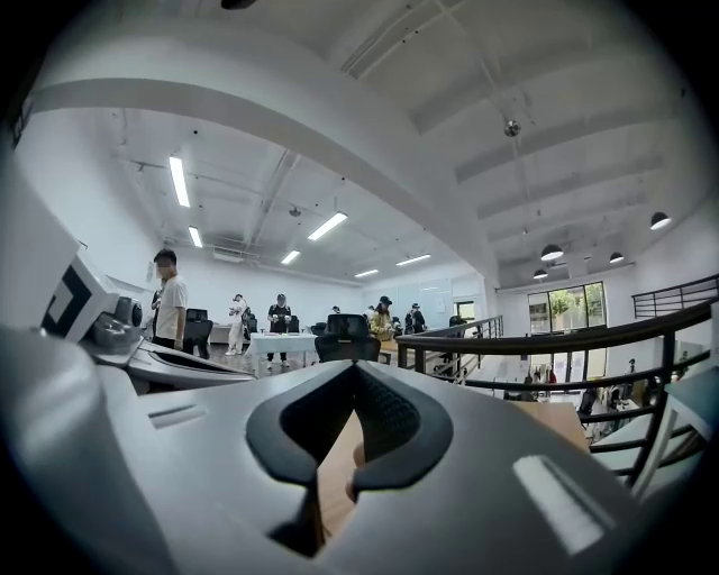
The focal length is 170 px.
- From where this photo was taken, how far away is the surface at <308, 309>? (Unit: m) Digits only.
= 6.12
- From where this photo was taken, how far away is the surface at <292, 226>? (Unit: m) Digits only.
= 4.46
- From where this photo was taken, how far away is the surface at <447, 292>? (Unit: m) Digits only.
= 5.21
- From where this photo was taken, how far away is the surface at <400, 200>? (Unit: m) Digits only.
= 1.41
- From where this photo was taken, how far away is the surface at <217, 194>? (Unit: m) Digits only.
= 2.81
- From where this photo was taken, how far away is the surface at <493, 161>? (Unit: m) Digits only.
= 2.17
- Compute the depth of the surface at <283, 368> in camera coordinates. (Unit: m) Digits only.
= 3.23
